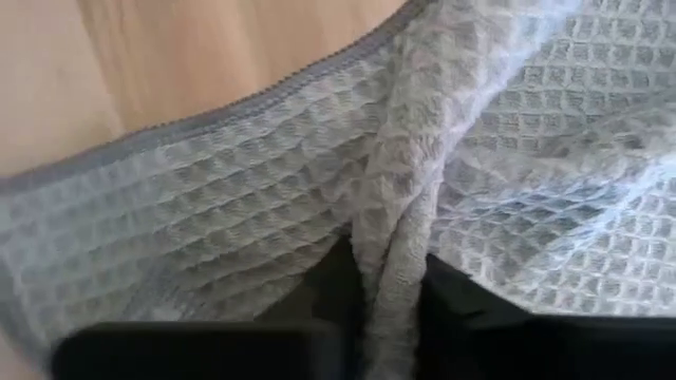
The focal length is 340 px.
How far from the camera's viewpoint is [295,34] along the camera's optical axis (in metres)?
0.102

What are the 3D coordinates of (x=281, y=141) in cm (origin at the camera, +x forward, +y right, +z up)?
(9.7, -1.7, 1.4)

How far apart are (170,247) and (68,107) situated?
5.3 centimetres

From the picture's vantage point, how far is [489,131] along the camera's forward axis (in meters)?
0.101

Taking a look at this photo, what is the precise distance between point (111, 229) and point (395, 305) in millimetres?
80

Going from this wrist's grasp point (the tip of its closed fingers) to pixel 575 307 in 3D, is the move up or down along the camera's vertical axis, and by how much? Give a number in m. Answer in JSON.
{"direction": "down", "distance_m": 0.019}

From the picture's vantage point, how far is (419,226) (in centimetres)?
8.7

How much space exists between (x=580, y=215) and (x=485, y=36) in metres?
0.061

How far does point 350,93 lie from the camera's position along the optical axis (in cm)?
9.7

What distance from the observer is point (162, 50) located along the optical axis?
100 millimetres

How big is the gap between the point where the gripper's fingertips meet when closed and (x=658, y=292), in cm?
9.4

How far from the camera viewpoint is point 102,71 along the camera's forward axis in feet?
0.328

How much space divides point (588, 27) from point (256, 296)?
128mm

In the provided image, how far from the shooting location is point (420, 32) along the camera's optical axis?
3.73 inches

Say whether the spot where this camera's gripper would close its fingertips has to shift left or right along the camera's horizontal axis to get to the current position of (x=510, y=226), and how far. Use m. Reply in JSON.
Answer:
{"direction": "right", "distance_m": 0.040}

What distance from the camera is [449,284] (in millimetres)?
72

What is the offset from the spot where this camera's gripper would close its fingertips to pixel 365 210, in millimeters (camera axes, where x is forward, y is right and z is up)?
(-19, -4, 13)

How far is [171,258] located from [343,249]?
5.0cm

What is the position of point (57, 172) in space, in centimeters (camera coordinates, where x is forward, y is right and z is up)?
(9.2, -7.8, 0.5)

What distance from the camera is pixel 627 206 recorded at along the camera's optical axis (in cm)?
10.5

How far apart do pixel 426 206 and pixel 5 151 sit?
0.407 ft

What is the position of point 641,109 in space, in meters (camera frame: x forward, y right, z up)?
(0.102, 0.091, 0.025)
